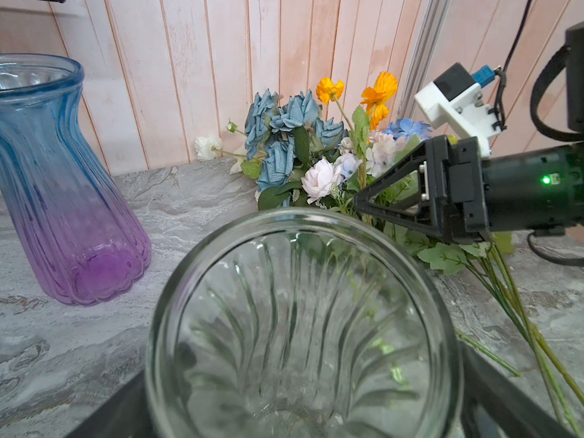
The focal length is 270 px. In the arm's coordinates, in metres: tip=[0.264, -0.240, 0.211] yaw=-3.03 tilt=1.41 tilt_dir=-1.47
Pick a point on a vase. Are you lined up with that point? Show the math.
Vase: pixel (10, 99)
Where the gripper would land if lowered straight down: below the image
Gap right in the image ≈ -0.204 m
Gap up in the image ≈ 0.140 m
Image right, in the arm's axes = (cos(yaw), sin(yaw)) = (cos(-3.03), sin(-3.03)) = (-0.994, -0.111)
Image up, in the arm's axes = (-sin(yaw), cos(yaw)) = (0.111, -0.994)
Move = gap right × image right + gap up × image up = -0.204 × (-0.994, -0.111) + 0.140 × (0.111, -0.994) = (0.218, -0.117) m
Target = tip + move = (0.264, -0.240) + (0.218, -0.117) = (0.482, -0.357) m
Length of the move = √(0.218² + (-0.117)²) = 0.247 m
Lined up (within 0.02 m)? 0.247 ≥ 0.02, so no
